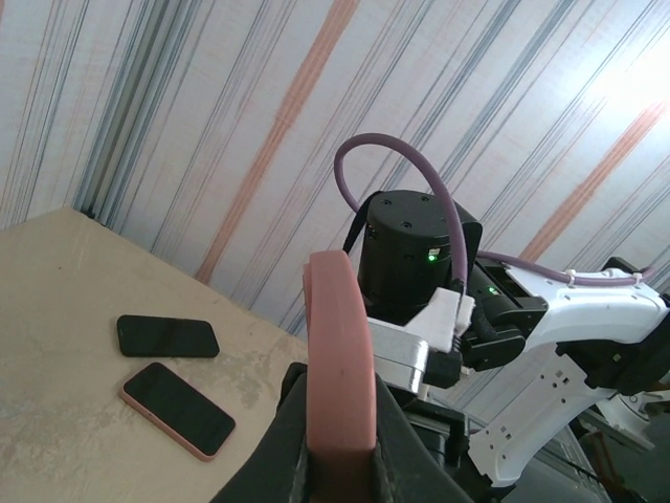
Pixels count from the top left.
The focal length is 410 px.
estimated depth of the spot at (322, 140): 0.741 m
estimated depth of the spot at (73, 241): 0.694 m
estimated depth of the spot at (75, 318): 0.571 m
